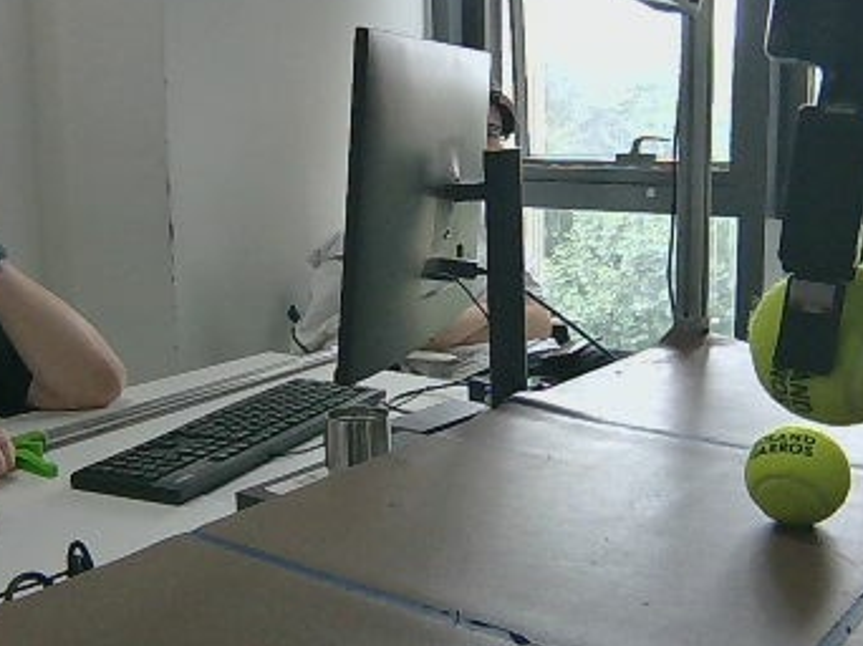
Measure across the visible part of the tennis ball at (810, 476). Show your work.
True size: about 6.4 cm
Endpoints: (745, 476), (849, 476)
Apparent size = 849 - 745 = 104 px
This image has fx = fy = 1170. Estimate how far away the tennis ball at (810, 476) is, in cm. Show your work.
Depth = focal length * true size / apparent size = 1170 * 6.4 / 104 = 72.0 cm
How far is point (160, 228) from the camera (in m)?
2.372
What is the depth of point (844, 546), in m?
0.752
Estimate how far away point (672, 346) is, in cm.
136.3
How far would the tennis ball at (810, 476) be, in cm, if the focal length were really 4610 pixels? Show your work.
Depth = focal length * true size / apparent size = 4610 * 6.4 / 104 = 283.7 cm
